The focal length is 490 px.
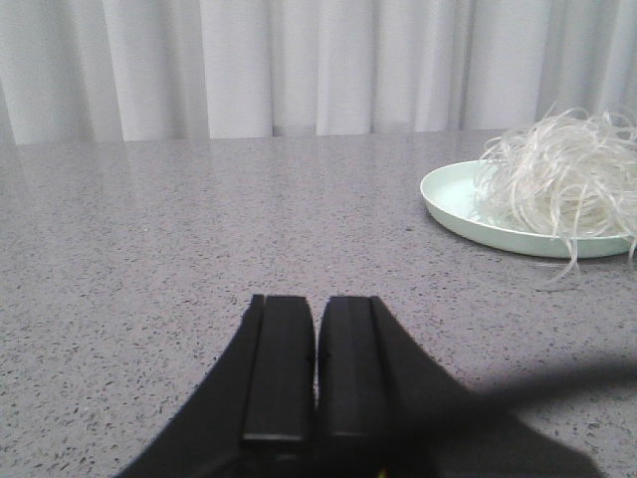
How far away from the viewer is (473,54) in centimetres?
70.9

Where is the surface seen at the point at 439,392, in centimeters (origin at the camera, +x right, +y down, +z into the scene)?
(1.9, 2.7, 7.7)

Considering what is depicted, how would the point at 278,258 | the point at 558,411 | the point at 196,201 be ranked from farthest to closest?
the point at 196,201 > the point at 278,258 > the point at 558,411

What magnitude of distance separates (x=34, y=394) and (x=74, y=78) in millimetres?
582

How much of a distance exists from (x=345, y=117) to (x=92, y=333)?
505mm

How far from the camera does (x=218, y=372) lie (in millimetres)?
83

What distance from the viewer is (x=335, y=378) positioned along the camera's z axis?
0.086m

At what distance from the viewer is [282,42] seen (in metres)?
0.683

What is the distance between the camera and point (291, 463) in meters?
0.072

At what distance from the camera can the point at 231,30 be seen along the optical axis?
0.652 m

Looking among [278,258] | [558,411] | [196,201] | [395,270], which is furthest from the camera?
[196,201]

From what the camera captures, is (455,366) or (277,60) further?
(277,60)

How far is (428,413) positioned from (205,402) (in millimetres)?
33

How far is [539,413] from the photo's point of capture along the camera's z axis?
0.690ft

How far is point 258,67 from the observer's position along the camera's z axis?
679mm

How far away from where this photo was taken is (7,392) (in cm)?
23.0

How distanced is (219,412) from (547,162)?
32.1 centimetres

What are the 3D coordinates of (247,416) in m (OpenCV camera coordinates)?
(-0.011, 0.030, 0.074)

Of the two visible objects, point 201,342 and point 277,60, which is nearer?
point 201,342

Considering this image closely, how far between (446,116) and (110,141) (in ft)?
1.599

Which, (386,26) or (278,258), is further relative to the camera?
(386,26)

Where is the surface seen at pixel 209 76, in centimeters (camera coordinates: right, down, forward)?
(-15.1, -19.3, 67.3)

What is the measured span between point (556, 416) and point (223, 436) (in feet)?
0.614
